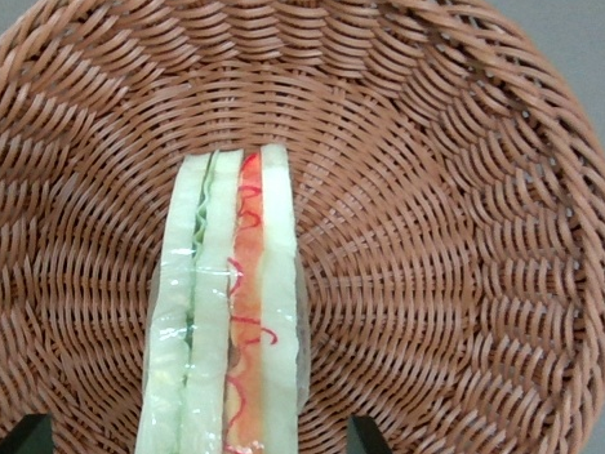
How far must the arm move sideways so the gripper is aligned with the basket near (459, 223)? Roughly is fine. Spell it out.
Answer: twelve centimetres right
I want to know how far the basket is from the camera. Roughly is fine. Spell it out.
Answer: twenty-three centimetres
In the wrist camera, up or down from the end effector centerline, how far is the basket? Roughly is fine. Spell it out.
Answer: six centimetres up
